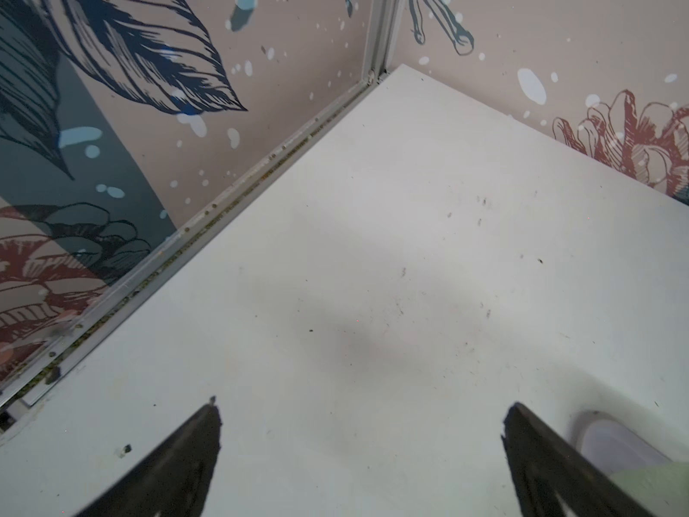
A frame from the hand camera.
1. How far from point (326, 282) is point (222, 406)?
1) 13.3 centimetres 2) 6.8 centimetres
1
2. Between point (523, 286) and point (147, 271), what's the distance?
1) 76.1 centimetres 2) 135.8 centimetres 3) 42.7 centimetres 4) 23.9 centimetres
3
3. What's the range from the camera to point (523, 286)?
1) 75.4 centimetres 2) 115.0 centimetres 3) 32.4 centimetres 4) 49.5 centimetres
3
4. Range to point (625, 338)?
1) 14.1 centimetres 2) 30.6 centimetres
2
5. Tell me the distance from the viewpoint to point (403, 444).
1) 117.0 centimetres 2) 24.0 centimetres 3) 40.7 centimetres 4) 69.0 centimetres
2
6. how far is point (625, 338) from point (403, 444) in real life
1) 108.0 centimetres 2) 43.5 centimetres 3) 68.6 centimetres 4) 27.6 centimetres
4
